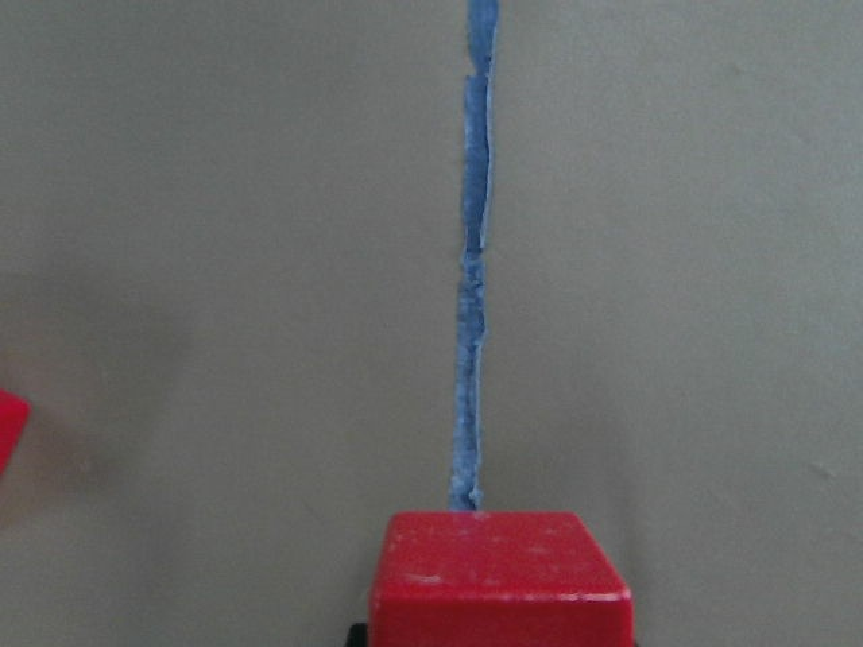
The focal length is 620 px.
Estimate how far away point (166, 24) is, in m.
0.197
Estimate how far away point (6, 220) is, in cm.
19.3
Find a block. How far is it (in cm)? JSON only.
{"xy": [465, 578], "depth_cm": 11.3}
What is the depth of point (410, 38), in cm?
19.7
